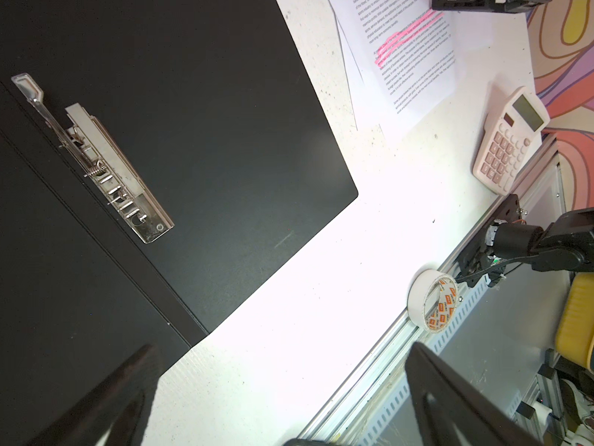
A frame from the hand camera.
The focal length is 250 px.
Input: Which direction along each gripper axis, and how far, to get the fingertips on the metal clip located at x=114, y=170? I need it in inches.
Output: Move 4.7 inches to the left, 1.4 inches up and 4.7 inches forward.
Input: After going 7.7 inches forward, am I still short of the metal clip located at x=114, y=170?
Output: No
